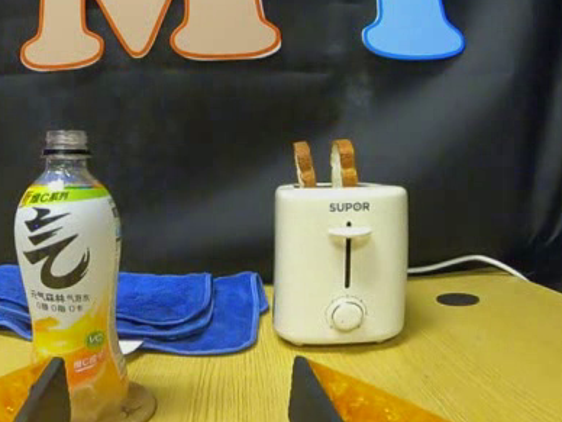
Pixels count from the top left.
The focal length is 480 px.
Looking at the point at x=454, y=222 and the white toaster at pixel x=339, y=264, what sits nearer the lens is the white toaster at pixel x=339, y=264.
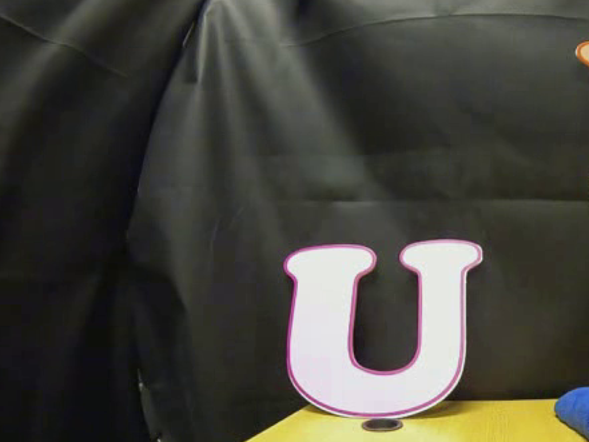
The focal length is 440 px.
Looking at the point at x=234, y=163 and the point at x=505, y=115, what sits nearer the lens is the point at x=505, y=115.
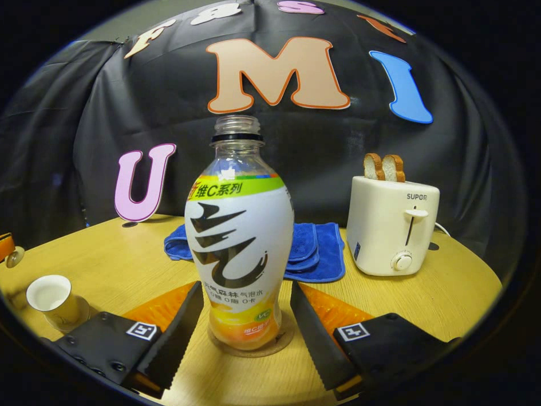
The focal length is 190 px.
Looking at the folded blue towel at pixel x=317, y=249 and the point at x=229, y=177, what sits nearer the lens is the point at x=229, y=177.
